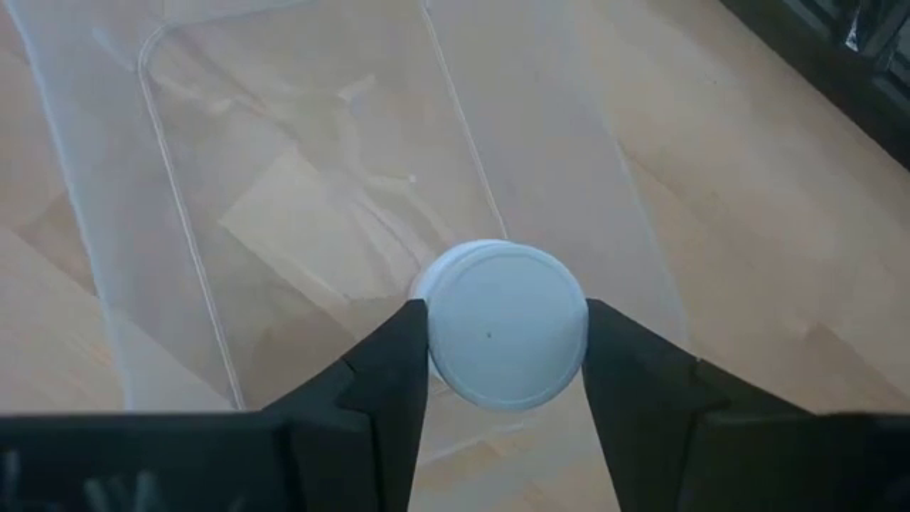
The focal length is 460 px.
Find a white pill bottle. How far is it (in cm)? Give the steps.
Pixel: (506, 342)
Opposite edges: (482, 240), (530, 407)
Size in the image = √((530 - 482)² + (407 - 240)²) = 174 px
Physical size ≈ 3.7 cm
Depth = focal length × physical size / size in the image = 460 × 3.7 / 174 = 9.8 cm
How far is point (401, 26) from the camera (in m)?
0.199
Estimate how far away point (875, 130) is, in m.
0.232
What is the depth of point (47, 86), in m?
0.172
